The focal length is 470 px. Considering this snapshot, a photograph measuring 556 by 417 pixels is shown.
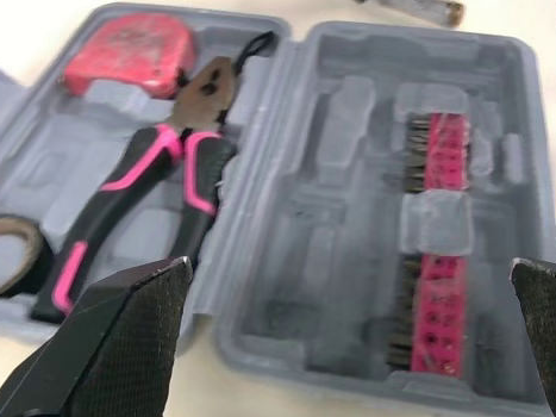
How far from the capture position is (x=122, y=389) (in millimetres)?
69

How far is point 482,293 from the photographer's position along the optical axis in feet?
0.558

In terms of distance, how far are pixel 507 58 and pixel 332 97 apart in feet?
0.312

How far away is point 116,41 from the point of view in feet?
0.866

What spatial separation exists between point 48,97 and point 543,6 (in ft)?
0.979

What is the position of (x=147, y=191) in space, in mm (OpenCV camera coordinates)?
(-57, -7, 213)

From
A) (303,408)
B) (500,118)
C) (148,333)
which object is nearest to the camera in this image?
(148,333)

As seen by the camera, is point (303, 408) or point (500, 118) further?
point (500, 118)

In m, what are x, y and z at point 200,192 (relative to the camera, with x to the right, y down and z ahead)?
(-0.032, -0.007, 0.201)

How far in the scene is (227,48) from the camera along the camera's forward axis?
273mm

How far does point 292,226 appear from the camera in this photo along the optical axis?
197 mm

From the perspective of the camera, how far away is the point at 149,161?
21.4cm

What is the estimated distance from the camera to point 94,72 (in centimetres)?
25.2

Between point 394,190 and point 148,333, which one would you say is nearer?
point 148,333

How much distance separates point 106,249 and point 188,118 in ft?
0.244

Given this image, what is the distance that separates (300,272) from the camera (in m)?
0.185

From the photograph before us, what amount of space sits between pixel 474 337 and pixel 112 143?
0.584 ft

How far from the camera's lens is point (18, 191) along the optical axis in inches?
8.79

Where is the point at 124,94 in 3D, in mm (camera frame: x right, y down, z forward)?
(-77, -57, 244)

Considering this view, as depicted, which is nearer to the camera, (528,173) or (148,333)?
(148,333)

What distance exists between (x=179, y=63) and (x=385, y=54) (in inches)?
4.31

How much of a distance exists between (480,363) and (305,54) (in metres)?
0.174

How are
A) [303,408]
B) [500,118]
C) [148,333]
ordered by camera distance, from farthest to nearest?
[500,118]
[303,408]
[148,333]
